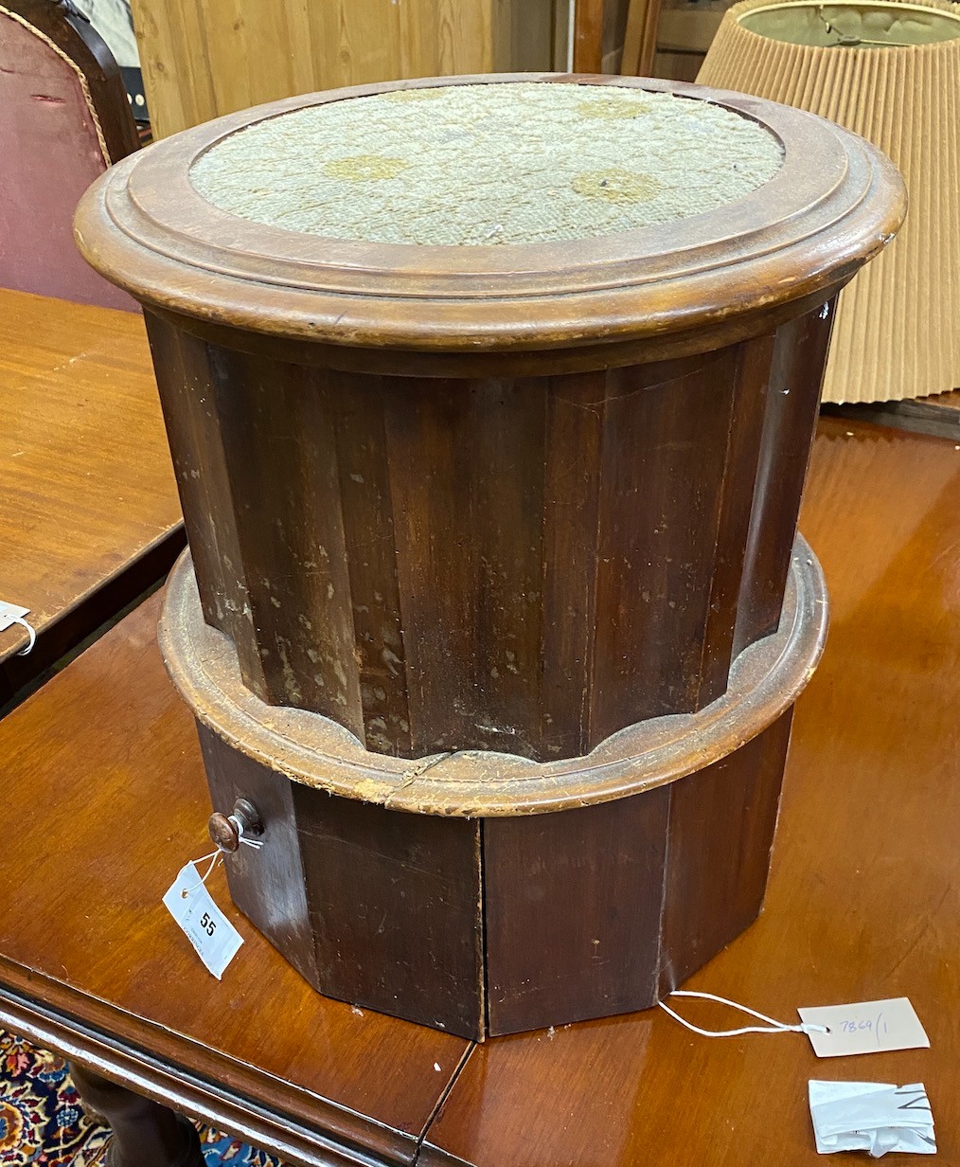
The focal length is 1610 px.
1. How far is the round wooden lid at 501,279 located from the auction tag at 864,1027?
0.503 metres
2. wondering how long the folded white paper at 871,1118 is
0.068 metres
3. Longest side of the string on tag at 743,1010 — how long?
0.100 metres
4. how long the round wooden lid at 501,279 is?
0.365 metres
5. The auction tag at 864,1027: how long?
0.069 metres
